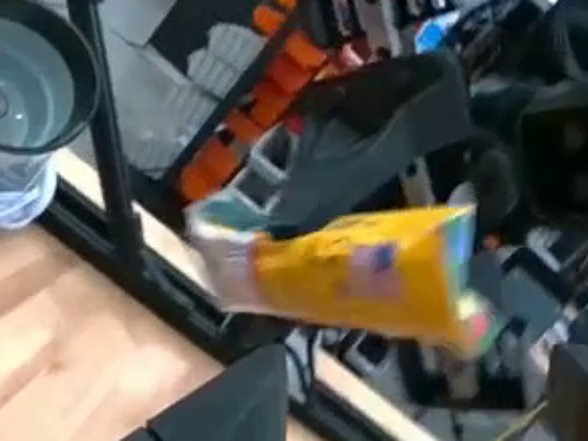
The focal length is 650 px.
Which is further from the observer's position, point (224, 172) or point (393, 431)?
point (224, 172)

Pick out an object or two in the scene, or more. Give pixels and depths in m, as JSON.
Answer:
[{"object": "packet", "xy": [361, 270], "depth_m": 0.158}]

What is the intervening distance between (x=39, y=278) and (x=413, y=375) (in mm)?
394

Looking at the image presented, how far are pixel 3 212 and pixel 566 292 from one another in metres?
2.059

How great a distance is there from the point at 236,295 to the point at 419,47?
109 millimetres

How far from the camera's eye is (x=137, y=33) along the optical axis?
166.29 inches

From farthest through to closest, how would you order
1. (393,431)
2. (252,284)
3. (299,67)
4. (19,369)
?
(299,67) → (393,431) → (19,369) → (252,284)

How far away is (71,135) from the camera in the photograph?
0.483 metres

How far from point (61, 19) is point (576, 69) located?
0.382 metres

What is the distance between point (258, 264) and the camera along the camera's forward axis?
0.583 ft

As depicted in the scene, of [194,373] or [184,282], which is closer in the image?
[194,373]

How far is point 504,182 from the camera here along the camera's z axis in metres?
0.228

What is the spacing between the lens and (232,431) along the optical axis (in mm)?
73

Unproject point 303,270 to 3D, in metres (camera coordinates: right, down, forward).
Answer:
(0.003, 0.013, 0.168)

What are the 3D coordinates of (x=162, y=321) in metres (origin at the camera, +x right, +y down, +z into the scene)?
(-0.125, 0.098, 0.633)

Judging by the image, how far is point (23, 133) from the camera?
519mm

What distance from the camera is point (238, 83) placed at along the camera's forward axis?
8.528 feet

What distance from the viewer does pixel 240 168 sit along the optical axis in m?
2.285
